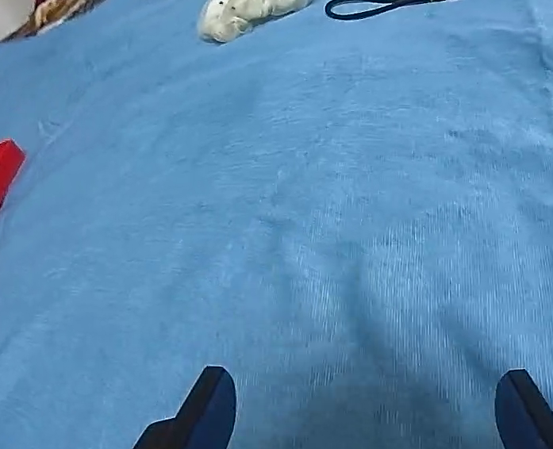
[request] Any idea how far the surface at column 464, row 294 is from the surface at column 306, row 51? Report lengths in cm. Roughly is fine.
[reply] 27
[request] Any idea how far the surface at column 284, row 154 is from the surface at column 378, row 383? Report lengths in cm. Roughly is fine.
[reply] 18
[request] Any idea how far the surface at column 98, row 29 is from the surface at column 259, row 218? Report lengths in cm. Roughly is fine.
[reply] 56
